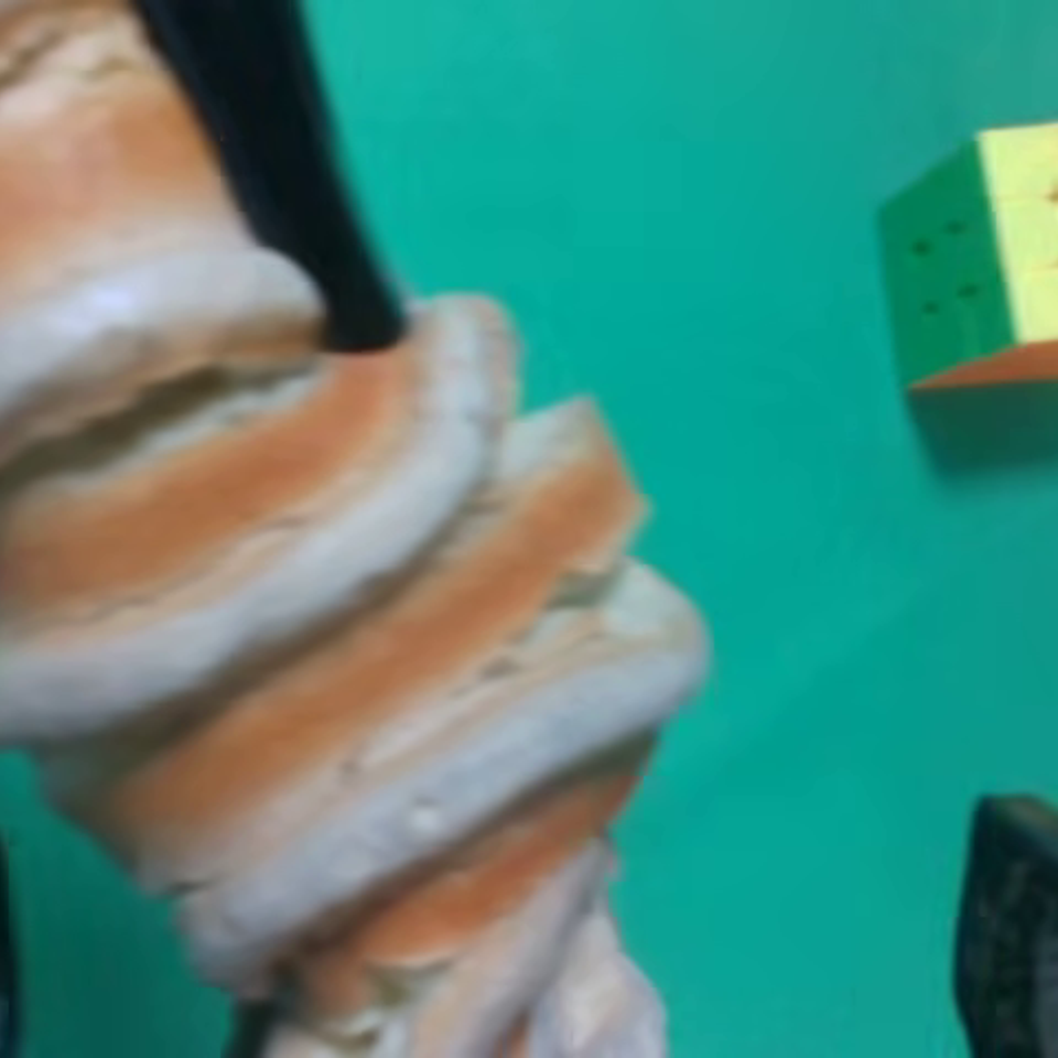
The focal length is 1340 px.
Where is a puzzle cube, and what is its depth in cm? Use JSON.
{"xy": [1012, 243], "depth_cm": 35.4}
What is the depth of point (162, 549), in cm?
12.9
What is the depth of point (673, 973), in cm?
36.7
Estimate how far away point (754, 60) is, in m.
0.40
